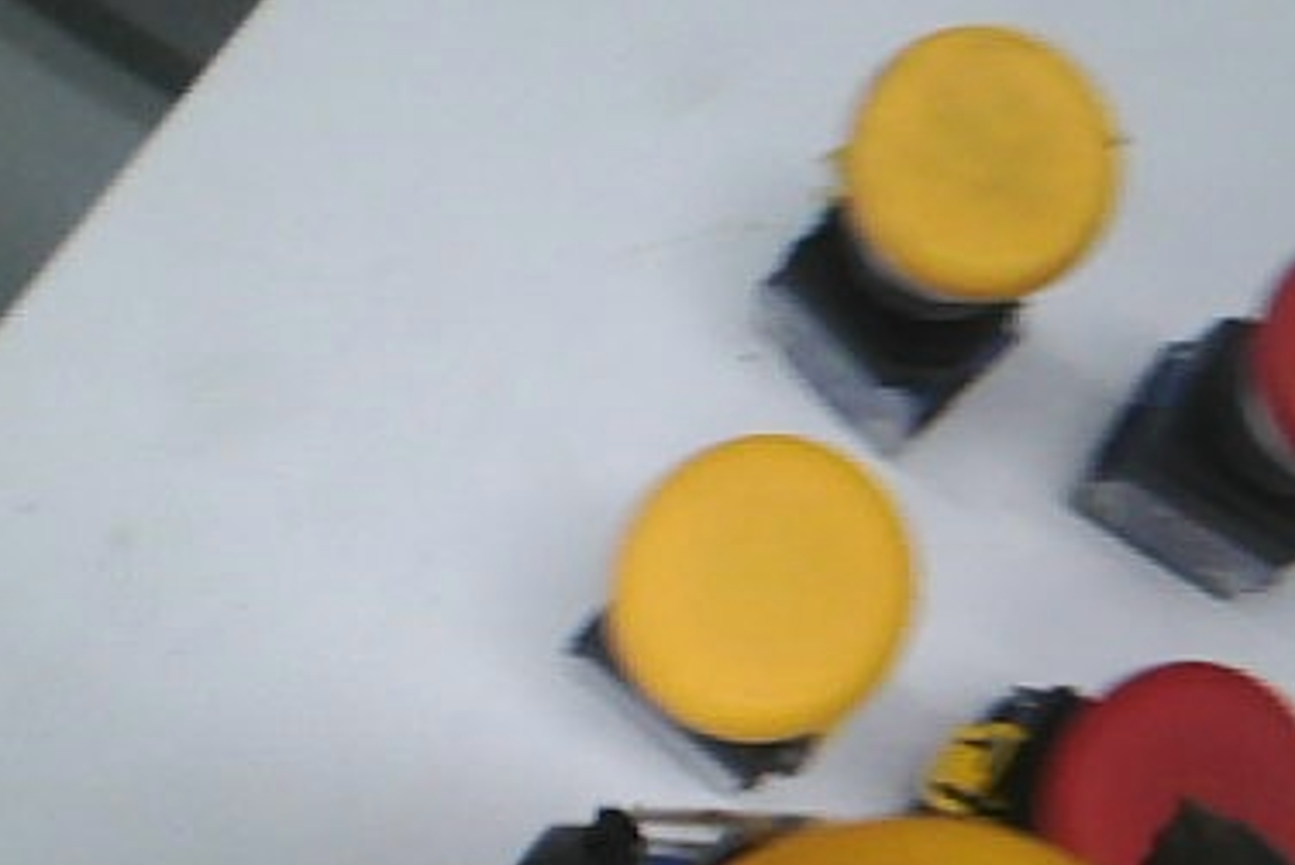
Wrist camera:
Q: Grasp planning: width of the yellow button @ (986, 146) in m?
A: The real-world width of the yellow button @ (986, 146) is close to 0.037 m.
